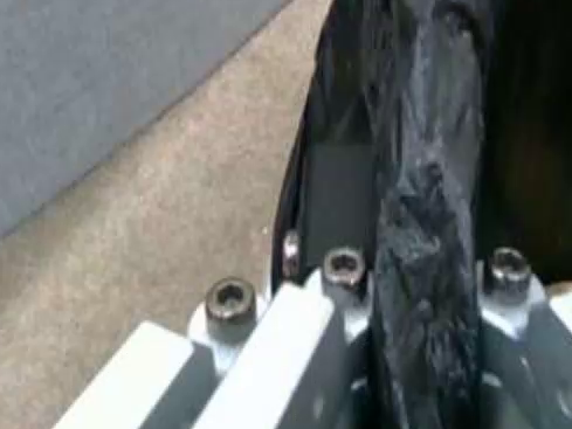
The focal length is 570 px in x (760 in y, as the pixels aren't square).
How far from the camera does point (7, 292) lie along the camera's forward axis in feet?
1.52

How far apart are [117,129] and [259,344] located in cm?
43.7

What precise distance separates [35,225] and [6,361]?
0.09 meters

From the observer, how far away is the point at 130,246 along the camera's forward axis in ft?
1.56

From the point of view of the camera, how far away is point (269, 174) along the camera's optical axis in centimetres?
50.2

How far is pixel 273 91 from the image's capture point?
535 mm

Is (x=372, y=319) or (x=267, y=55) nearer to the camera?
(x=372, y=319)

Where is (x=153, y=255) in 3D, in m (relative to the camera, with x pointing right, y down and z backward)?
(-0.104, 0.023, -0.474)

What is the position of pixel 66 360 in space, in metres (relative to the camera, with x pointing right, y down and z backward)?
(-0.158, 0.078, -0.442)

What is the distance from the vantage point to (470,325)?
0.09 m

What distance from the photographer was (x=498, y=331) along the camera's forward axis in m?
0.09

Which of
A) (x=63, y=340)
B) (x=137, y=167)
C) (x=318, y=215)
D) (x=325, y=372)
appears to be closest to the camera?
(x=325, y=372)

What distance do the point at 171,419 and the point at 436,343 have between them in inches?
1.54

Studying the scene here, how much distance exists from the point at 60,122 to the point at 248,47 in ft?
0.62

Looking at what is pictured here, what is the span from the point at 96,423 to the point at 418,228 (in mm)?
50

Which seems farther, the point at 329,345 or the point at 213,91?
the point at 213,91

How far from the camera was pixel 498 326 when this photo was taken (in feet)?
0.30

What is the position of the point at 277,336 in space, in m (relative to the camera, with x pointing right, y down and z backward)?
(-0.001, 0.012, -0.082)

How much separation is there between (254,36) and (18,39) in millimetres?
235

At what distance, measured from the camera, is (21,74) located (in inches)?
15.61

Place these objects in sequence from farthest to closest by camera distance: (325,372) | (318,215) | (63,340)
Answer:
(63,340)
(318,215)
(325,372)

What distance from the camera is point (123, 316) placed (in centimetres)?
45.5
